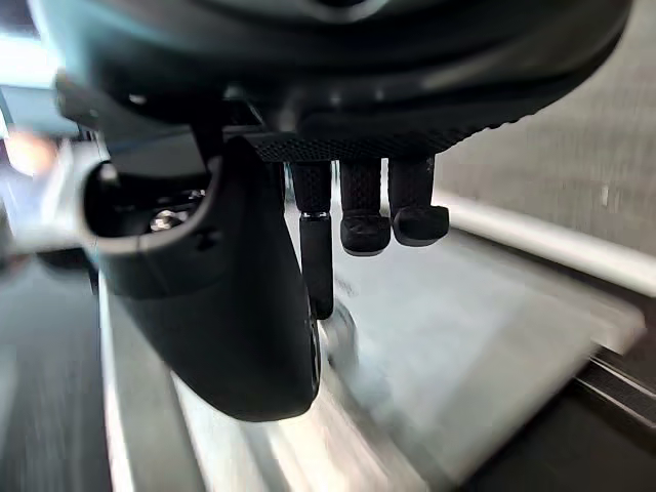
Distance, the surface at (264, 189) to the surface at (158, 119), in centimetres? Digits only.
2.2
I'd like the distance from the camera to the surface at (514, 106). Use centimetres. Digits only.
5.6
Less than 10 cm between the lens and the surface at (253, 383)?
yes
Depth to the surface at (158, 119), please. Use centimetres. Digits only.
5.1
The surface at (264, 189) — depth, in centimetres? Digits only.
6.5
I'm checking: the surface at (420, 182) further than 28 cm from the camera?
no
